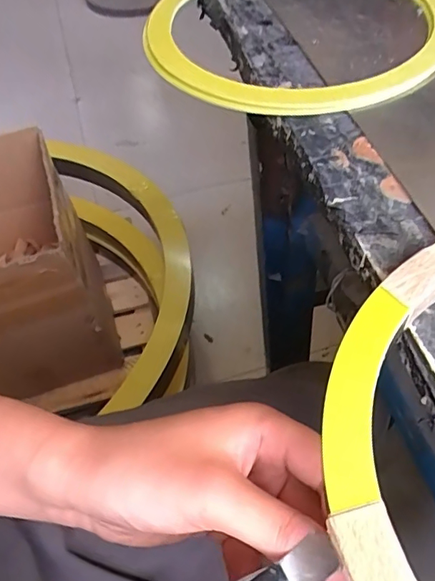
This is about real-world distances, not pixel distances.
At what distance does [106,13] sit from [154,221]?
141.6 centimetres

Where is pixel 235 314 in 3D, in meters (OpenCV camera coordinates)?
(0.042, 0.056, 1.109)

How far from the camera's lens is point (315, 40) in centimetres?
35.9

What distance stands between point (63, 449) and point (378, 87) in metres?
0.278

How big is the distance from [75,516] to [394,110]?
290mm

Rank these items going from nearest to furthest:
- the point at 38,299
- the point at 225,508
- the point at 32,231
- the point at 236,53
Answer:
the point at 225,508, the point at 236,53, the point at 38,299, the point at 32,231

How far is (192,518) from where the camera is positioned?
7.12 inches

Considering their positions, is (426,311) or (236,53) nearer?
(426,311)

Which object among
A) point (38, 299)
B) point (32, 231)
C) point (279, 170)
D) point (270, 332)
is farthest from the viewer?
point (32, 231)

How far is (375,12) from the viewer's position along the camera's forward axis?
0.377m

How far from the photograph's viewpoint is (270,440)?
20.6cm

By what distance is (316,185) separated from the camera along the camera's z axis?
281 millimetres

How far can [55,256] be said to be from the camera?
0.703m

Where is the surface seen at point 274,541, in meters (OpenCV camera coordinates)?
(0.021, 0.091, 0.171)

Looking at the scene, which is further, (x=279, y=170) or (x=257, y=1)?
(x=279, y=170)

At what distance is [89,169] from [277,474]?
3.187ft

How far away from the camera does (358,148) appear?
0.292 meters

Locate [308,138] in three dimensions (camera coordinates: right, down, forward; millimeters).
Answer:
(55, -90, 303)

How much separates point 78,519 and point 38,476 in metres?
0.028

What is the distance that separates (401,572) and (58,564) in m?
0.272

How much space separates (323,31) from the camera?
36.5cm

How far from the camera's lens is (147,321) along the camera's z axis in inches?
40.31
